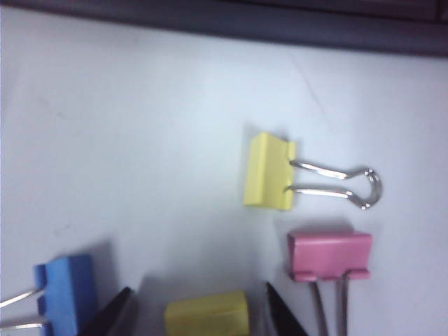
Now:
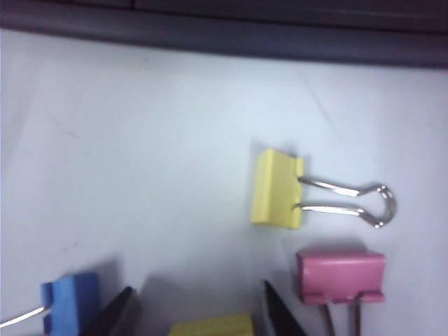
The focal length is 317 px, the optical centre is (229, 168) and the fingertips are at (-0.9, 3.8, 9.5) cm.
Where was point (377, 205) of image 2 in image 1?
[364, 188]
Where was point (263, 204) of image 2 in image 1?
[257, 187]
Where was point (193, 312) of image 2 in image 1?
[188, 292]
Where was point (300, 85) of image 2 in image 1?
[292, 69]
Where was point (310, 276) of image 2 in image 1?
[301, 256]
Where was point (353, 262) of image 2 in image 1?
[342, 242]
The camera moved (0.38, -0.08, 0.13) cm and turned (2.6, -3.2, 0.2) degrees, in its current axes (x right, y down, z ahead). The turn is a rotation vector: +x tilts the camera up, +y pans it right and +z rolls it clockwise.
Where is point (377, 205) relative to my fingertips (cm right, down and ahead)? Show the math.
In image 1: (364, 188)
Lens distortion: small
Corrected for the turn = (364, 188) rotated by (-2.6, 3.2, -0.2) degrees = (386, 203)
Shift in x = 386 − 377 = 9 px, too small to triangulate
Depth ≈ 10.4 cm
Right of the camera = (x − centre x) × depth / focal length = (377 − 229) × 10.4 / 317 = 4.9 cm
Down from the camera = (y − centre y) × depth / focal length = (205 − 168) × 10.4 / 317 = 1.2 cm
Offset = (right, down, depth) − fingertips = (4.9, 1.2, 10.4) − (-0.9, 3.8, 9.5) = (5.8, -2.6, 0.9) cm
Between the fingers? no
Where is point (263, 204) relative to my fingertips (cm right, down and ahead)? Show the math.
In image 1: (257, 187)
Lens distortion: small
Corrected for the turn = (257, 187) rotated by (-2.6, 3.2, -0.2) degrees = (275, 202)
Shift in x = 275 − 263 = 12 px
Pixels from centre = 275 − 229 = 46 px
Depth = (focal length × move right − pixels from centre × move ahead) / shift = (317 × 0.38 − 46 × 0.13) / 12 = (120.46 − 5.98) / 12 = 114.48 / 12 = 9.5 cm
Right of the camera = (x − centre x) × depth / focal length = (263 − 229) × 9.5 / 317 = 1.0 cm
Down from the camera = (y − centre y) × depth / focal length = (204 − 168) × 9.5 / 317 = 1.1 cm
Offset = (right, down, depth) − fingertips = (1.0, 1.1, 9.5) − (-0.9, 3.8, 9.5) = (1.9, -2.7, 0.0) cm
Between the fingers? no
